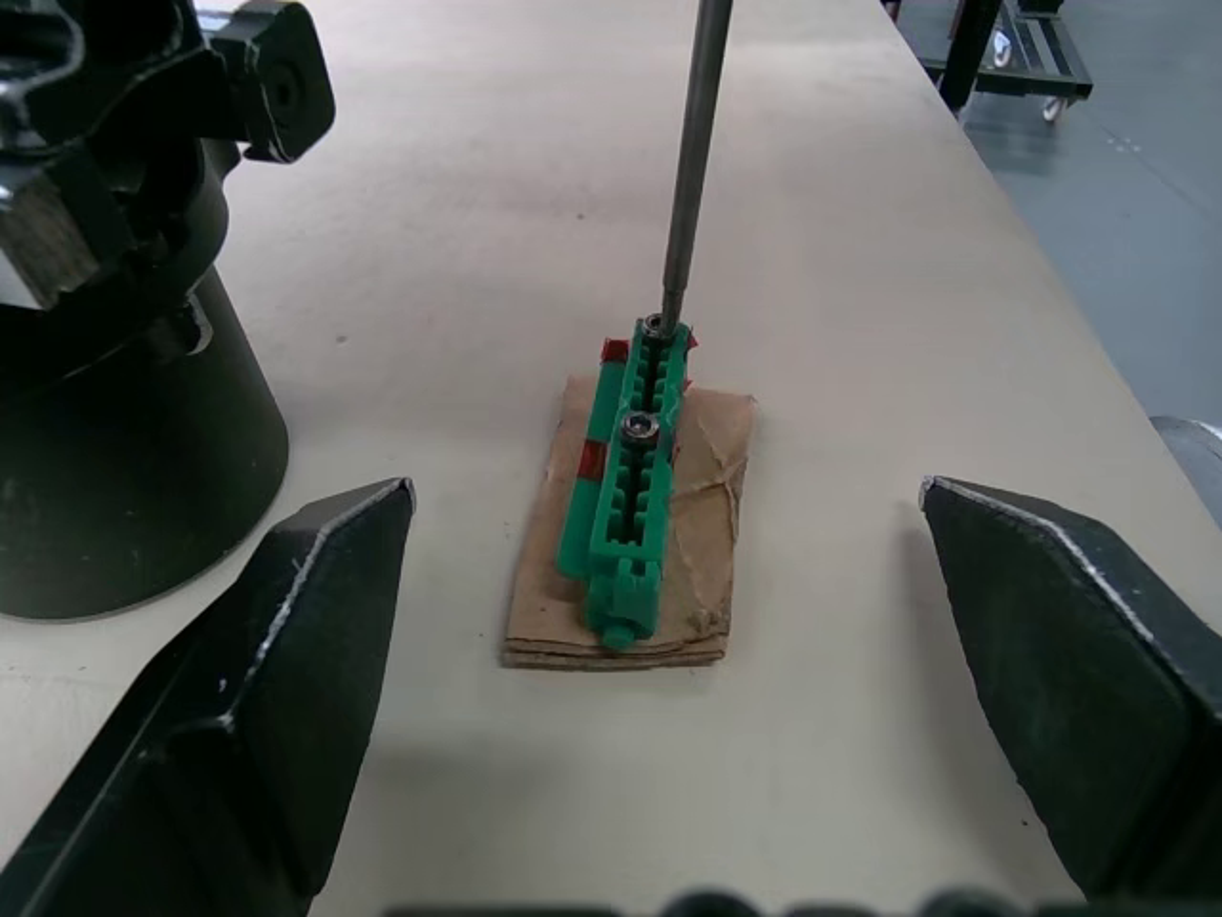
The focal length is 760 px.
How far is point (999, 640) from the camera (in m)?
0.08
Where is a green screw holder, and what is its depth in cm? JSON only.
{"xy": [613, 539], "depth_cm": 9.0}
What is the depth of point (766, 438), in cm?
11.9
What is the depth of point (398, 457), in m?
0.12
